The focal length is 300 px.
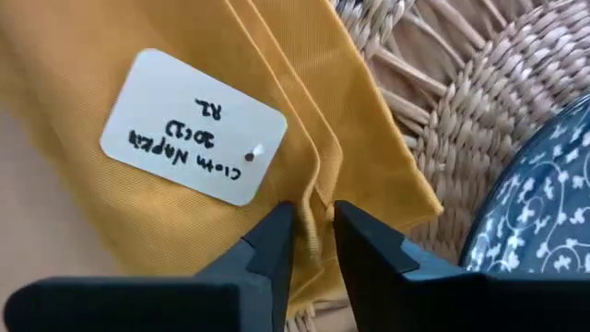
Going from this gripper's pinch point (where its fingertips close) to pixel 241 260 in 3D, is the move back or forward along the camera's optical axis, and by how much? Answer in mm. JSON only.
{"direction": "back", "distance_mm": 44}

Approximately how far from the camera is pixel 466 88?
0.13 metres

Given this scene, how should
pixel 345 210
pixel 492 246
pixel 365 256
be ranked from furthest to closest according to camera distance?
pixel 492 246, pixel 345 210, pixel 365 256

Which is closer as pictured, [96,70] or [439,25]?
[96,70]

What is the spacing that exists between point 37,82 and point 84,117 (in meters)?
0.02

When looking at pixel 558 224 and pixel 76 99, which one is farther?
pixel 558 224

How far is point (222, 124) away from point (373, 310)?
0.07 m

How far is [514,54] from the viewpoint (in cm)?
13.2

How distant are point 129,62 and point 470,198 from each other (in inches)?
5.79

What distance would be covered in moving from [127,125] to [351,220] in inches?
3.17

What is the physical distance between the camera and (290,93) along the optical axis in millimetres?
114

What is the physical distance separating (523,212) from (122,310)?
14.5 cm

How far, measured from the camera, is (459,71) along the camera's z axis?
13.0cm

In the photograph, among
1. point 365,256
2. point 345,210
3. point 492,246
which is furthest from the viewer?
point 492,246

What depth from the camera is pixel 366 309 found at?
0.249 feet

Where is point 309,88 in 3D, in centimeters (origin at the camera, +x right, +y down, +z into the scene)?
(0.6, -3.0, 11.7)

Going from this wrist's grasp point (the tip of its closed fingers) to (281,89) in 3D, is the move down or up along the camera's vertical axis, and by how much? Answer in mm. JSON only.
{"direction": "up", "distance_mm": 47}

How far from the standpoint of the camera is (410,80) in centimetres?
12.7

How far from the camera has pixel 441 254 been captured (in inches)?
5.22

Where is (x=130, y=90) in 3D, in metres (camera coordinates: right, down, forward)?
(-0.056, -0.026, 0.101)

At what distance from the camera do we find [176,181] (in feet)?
0.35

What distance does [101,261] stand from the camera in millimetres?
112

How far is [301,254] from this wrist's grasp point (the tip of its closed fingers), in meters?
0.02

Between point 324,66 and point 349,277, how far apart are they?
0.08m

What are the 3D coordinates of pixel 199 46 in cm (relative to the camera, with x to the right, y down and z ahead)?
(-3.4, -4.3, 10.6)

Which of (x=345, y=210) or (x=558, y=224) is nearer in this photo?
(x=345, y=210)

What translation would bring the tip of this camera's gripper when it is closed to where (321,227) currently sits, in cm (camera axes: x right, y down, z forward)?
(-0.1, 0.4, 0.3)
